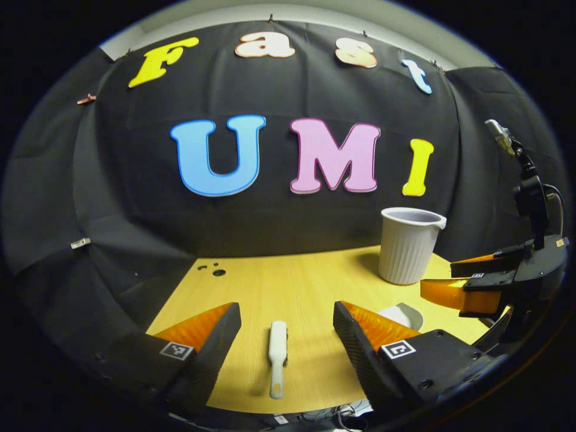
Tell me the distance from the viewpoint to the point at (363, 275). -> about 66 centimetres
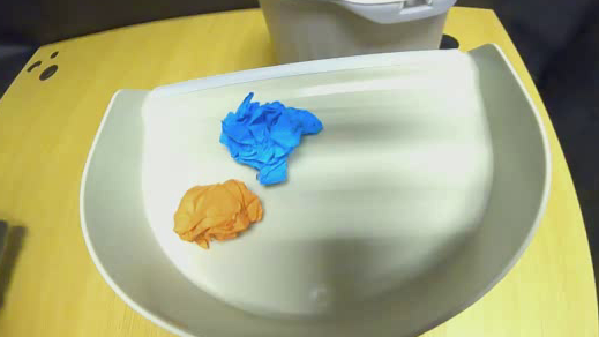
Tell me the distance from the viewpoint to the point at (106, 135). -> about 16 centimetres
